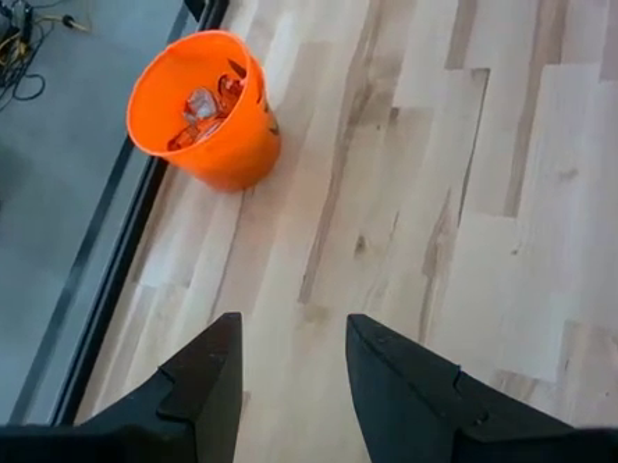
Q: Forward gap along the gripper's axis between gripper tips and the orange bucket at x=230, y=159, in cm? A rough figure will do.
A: 37 cm
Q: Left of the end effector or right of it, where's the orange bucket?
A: Left
